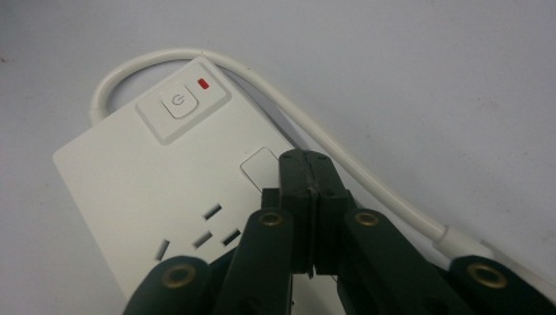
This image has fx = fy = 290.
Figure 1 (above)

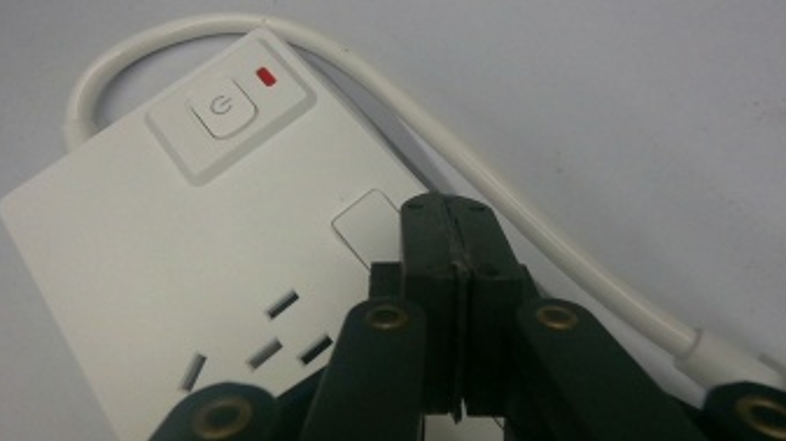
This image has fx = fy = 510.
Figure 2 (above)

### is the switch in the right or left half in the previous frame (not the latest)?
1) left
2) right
1) left

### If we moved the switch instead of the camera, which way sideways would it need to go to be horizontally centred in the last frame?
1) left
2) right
2) right

